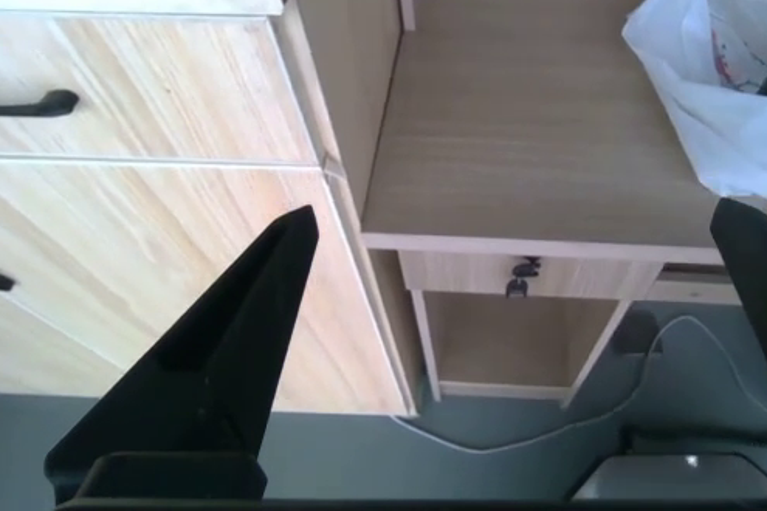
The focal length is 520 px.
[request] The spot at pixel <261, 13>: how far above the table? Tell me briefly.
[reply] Its height is 9.4 inches.
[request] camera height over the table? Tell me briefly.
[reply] The camera is at 16.0 inches.
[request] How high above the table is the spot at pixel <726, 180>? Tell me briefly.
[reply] Its height is 1.5 inches.
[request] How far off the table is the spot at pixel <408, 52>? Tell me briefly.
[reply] It's 0.0 inches up.
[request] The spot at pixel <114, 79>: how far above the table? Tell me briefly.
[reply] Its height is 7.4 inches.
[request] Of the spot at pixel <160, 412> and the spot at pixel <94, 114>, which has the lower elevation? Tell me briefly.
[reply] It's the spot at pixel <94, 114>.
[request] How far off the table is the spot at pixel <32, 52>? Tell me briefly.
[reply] It's 8.1 inches up.
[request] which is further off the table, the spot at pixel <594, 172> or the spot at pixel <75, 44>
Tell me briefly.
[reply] The spot at pixel <75, 44> is higher.
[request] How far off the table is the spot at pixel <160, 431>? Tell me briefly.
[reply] It's 13.0 inches up.
